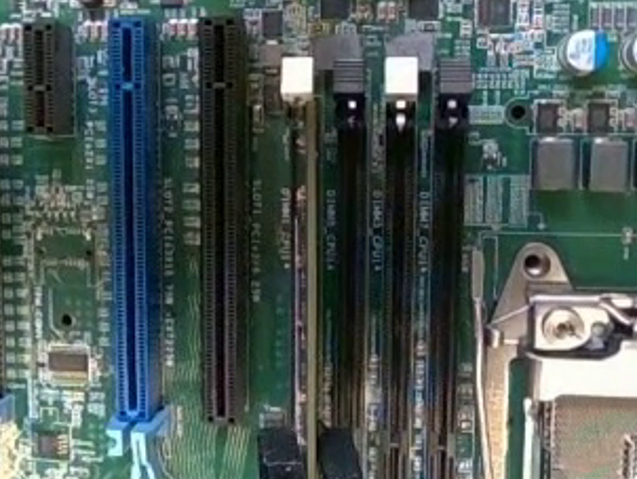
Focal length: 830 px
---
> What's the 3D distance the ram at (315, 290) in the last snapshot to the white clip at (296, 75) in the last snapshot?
Approx. 50 mm
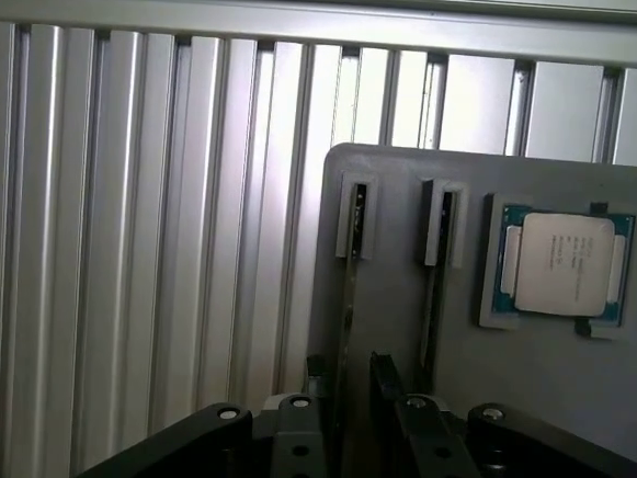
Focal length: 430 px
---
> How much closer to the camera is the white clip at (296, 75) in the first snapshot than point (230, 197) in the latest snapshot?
44 mm
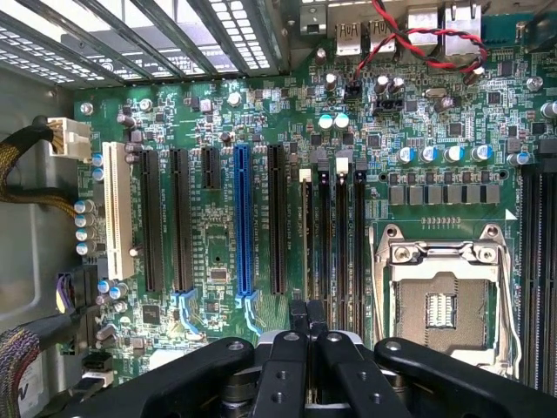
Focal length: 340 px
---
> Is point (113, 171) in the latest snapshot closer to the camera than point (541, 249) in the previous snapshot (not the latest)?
No
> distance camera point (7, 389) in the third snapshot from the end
Approx. 200 mm
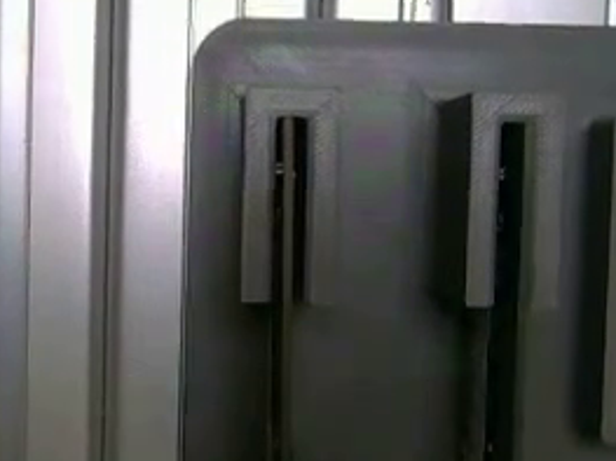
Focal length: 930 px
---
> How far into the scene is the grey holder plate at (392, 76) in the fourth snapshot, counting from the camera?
Approx. 170 mm
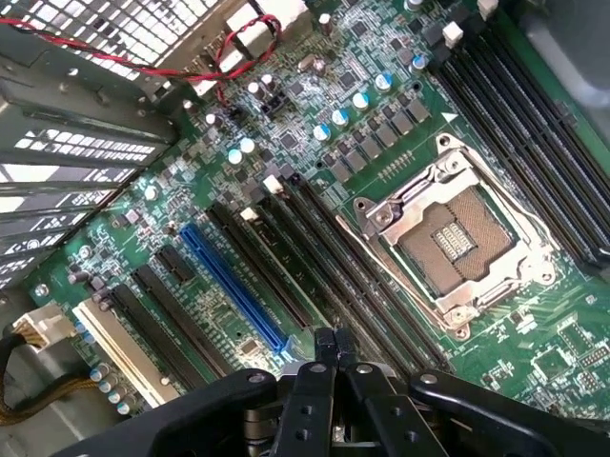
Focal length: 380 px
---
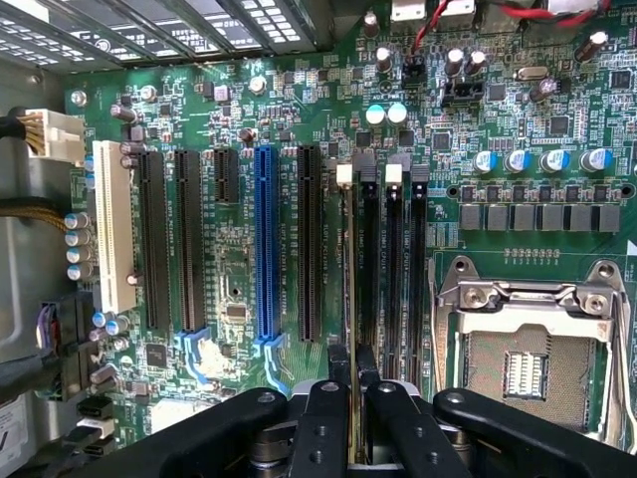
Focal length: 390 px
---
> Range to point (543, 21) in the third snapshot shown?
Approx. 176 mm
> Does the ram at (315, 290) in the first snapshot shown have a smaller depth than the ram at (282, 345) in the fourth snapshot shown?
No
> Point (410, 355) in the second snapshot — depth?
Approx. 199 mm
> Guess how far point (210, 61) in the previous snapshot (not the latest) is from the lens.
Approx. 202 mm
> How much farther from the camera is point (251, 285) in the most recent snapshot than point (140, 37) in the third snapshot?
38 mm
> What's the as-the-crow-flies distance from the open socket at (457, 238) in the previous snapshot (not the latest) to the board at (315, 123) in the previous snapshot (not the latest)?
Approx. 102 mm
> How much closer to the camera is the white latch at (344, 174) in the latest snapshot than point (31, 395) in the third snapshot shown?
39 mm
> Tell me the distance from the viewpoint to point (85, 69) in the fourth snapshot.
Approx. 173 mm
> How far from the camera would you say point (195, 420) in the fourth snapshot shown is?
Approx. 172 mm
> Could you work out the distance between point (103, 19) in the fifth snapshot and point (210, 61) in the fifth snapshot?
Approx. 73 mm
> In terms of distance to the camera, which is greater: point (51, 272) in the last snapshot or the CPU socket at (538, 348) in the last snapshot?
Point (51, 272) in the last snapshot
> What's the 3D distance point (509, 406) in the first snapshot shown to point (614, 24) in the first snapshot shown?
Approx. 84 mm
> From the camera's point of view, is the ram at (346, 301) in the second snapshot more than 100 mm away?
Yes
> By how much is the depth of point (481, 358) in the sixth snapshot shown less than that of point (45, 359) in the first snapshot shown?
27 mm
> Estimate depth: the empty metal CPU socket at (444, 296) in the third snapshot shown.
Approx. 200 mm
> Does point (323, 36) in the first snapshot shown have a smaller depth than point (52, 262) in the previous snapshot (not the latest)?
Yes
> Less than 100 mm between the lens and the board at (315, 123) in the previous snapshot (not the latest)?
No
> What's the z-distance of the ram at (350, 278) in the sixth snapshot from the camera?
Approx. 178 mm
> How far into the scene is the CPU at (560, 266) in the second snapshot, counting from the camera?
Approx. 179 mm
